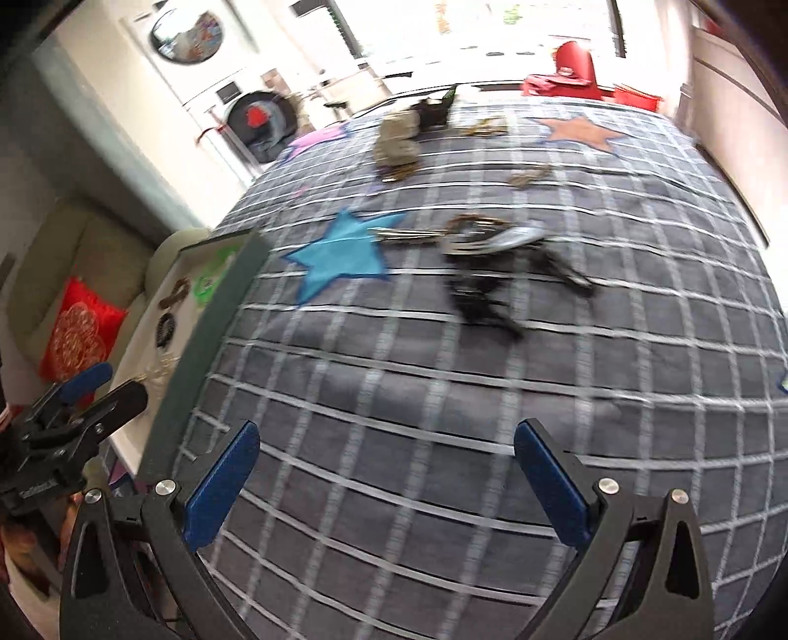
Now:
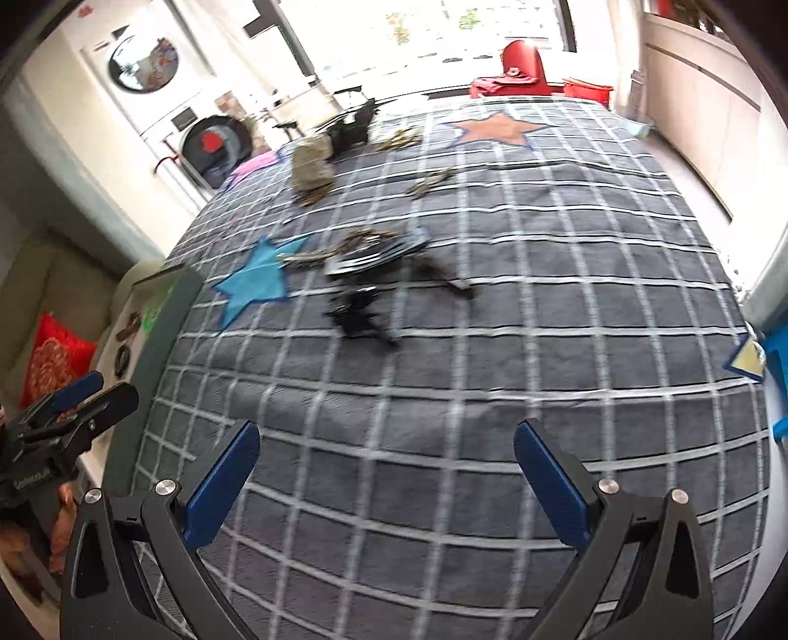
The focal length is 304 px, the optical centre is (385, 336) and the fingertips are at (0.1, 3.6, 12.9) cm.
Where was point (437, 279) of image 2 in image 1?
[555, 275]
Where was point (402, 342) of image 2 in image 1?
[527, 334]
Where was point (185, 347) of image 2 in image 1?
[251, 319]
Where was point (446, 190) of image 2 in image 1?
[548, 186]
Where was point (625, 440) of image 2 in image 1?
[710, 442]
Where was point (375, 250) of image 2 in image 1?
[490, 236]
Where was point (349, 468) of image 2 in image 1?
[478, 464]
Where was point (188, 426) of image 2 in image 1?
[258, 409]
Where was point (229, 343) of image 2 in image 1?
[313, 319]
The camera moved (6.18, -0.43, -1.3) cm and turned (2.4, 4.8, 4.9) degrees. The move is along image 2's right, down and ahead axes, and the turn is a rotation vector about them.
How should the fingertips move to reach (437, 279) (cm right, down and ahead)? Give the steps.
Same point in image 1: (555, 275)
Lens distortion: too large to triangulate
Depth ≈ 20.6 cm
Right of the camera = (x - centre x) * depth / focal length = (437 - 385) * 20.6 / 304 = 3.5 cm
Down from the camera = (y - centre y) * depth / focal length = (279 - 336) * 20.6 / 304 = -3.9 cm
Offset = (right, down, depth) - fingertips = (3.5, -3.9, 20.6) - (0.1, 3.6, 12.9) = (3.4, -7.5, 7.7) cm
Between the fingers? no
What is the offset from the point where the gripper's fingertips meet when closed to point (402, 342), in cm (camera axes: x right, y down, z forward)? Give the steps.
Same point in image 1: (527, 334)
Lens distortion: too large to triangulate
Depth ≈ 19.0 cm
Right of the camera = (x - centre x) * depth / focal length = (402 - 385) * 19.0 / 304 = 1.1 cm
Down from the camera = (y - centre y) * depth / focal length = (342 - 336) * 19.0 / 304 = 0.4 cm
Offset = (right, down, depth) - fingertips = (1.1, 0.4, 19.0) - (0.1, 3.6, 12.9) = (1.0, -3.2, 6.1) cm
Between the fingers? no
